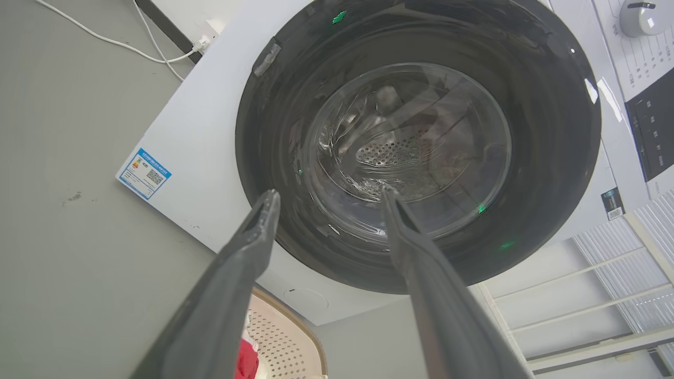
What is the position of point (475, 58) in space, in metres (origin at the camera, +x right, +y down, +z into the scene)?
(0.163, -0.144, 0.299)

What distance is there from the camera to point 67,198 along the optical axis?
0.45 metres

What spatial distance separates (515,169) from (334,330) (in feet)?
2.16

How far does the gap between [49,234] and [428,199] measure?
2.132ft

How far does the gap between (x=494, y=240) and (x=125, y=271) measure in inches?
25.49

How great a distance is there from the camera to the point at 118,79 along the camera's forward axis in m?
0.66

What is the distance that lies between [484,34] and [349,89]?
16.7 centimetres

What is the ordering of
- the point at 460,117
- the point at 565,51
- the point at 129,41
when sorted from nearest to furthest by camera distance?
the point at 565,51, the point at 460,117, the point at 129,41

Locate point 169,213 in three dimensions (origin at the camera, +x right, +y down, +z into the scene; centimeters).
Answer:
(-35.9, 7.0, 54.9)

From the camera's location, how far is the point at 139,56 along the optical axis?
77.0cm

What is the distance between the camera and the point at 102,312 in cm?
40.7

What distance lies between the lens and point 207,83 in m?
0.37

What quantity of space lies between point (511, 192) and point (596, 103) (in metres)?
0.15

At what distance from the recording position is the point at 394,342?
925 millimetres

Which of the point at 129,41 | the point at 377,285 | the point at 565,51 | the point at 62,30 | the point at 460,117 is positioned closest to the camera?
the point at 565,51

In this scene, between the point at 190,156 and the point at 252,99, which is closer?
the point at 252,99

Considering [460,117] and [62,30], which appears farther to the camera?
[62,30]

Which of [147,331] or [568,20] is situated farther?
[147,331]

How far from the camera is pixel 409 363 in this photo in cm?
92.2

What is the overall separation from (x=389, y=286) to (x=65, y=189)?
62.7 cm

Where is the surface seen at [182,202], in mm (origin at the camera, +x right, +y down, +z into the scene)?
(-315, 45, 526)

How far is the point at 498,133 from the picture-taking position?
0.35 metres

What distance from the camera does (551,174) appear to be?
0.34 metres
